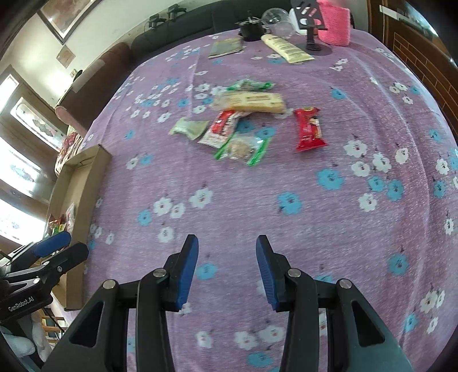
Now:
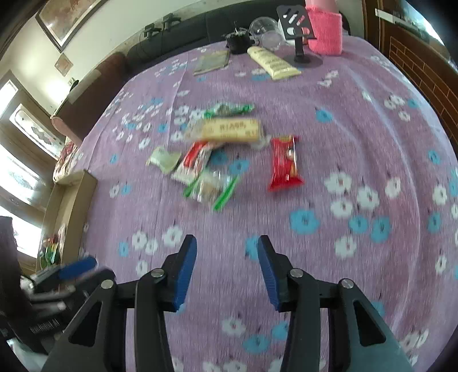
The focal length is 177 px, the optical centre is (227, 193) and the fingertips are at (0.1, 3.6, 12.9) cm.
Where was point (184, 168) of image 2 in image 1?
[212, 134]
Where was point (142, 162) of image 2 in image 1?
[164, 134]
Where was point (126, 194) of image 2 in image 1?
[146, 164]
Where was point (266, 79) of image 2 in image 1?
[282, 62]
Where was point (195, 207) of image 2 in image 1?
[225, 169]
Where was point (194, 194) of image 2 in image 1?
[226, 155]
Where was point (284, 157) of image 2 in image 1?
[309, 124]
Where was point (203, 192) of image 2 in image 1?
[237, 151]
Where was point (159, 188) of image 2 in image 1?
[184, 155]
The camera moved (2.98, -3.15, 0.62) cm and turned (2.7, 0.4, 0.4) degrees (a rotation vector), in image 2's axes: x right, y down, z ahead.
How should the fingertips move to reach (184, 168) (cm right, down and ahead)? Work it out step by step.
Match in image 1: (212, 134)
Lens distortion: small
Without the rotation = (212, 134) rotated by (-2.7, -0.4, -0.4) degrees = (211, 143)
Shift in x = 211 - 184 = 27 px
Pixels from centre = 211 - 227 = -16 px
Depth = (focal length · move right - pixels from centre · move ahead) / shift = (177 · 2.98 - (-16) · 0.62) / 27 = (527.46 - (-9.92)) / 27 = 537.38 / 27 = 19.9 cm
Right of the camera = (x - centre x) · depth / focal length = (184 - 227) · 19.9 / 177 = -4.8 cm
Down from the camera = (y - centre y) · depth / focal length = (168 - 193) · 19.9 / 177 = -2.8 cm
Offset = (right, down, depth) - fingertips = (-4.8, -2.8, 19.9) - (0.1, 3.6, 12.9) = (-4.9, -6.4, 7.0) cm
Between the fingers? no
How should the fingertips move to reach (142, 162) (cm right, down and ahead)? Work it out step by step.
Match in image 1: (164, 134)
Lens distortion: too large to triangulate
Depth ≈ 24.4 cm
Right of the camera ≈ -12.8 cm
Down from the camera ≈ -4.6 cm
Offset = (right, down, depth) - fingertips = (-12.8, -4.6, 24.4) - (0.1, 3.6, 12.9) = (-12.9, -8.2, 11.5) cm
Between the fingers? no
